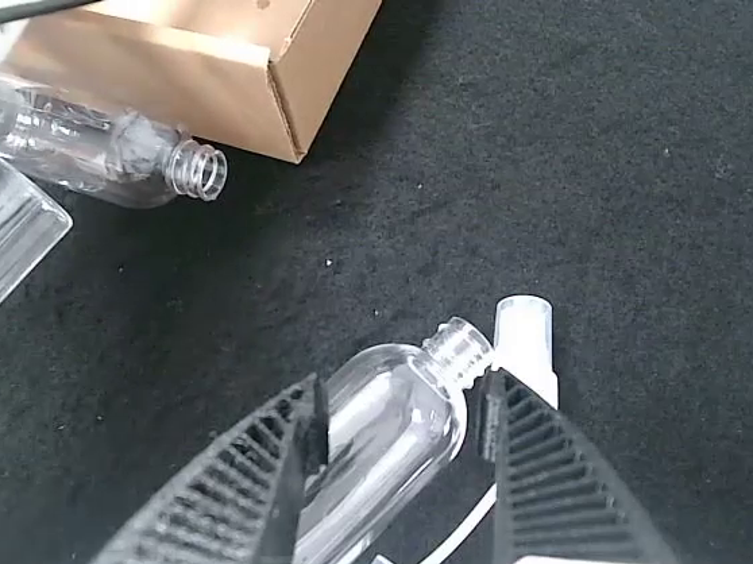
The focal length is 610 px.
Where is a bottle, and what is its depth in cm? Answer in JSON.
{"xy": [124, 158], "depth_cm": 19.2}
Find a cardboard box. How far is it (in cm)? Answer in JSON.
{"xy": [247, 73], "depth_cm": 18.2}
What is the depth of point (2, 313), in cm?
21.5
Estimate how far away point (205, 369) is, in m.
0.20
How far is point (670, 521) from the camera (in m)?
0.17
